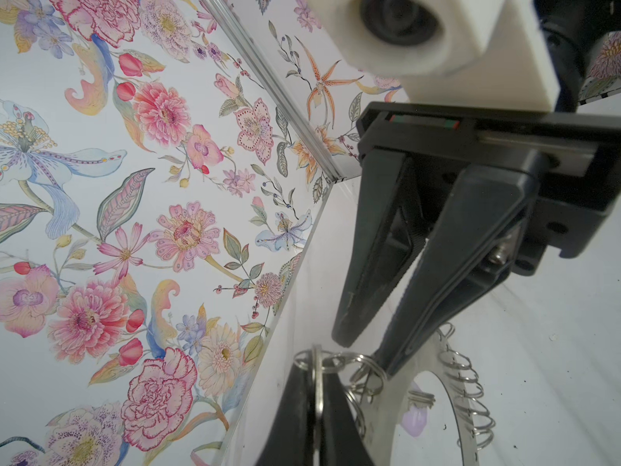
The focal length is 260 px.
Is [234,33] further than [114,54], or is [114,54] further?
[234,33]

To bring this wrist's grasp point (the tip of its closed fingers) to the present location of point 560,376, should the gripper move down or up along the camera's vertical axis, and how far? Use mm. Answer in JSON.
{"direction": "down", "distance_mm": 111}

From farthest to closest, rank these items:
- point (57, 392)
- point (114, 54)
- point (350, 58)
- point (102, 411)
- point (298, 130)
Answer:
point (298, 130) > point (114, 54) > point (102, 411) > point (57, 392) > point (350, 58)

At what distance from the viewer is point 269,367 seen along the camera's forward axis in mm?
605

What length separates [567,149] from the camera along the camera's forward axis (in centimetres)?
8.4

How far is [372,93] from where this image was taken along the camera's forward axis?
2.354ft

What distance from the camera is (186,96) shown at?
624 mm

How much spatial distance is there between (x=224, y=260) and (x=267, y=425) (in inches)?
13.50

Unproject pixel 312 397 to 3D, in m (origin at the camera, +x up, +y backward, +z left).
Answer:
(-0.045, -0.077, -0.001)

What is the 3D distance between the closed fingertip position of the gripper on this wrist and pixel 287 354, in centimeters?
54.0

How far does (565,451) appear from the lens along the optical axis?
0.279 m

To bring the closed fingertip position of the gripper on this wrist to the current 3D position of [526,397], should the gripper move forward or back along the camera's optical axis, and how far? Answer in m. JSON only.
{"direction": "forward", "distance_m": 0.225}

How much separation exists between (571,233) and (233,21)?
0.859 m

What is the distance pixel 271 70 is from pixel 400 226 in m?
0.807

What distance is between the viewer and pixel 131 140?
53.2 centimetres

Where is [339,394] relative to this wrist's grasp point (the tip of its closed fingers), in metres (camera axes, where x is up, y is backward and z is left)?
(0.005, 0.018, -0.008)

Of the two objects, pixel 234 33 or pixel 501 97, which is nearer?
pixel 501 97

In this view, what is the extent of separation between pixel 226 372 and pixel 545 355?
1.945 ft

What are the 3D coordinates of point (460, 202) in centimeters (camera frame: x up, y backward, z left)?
(1.0, -9.1, -5.2)

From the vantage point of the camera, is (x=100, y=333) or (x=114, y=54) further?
(x=114, y=54)

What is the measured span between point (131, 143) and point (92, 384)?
419mm

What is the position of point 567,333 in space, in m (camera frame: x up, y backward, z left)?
(-0.119, -0.330, -0.326)

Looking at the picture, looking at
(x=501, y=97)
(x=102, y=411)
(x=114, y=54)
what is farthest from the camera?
(x=114, y=54)

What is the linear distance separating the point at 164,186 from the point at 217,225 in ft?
0.466

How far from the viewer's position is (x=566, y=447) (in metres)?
0.280

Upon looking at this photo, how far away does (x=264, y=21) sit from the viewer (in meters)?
0.681

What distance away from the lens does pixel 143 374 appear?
0.507m
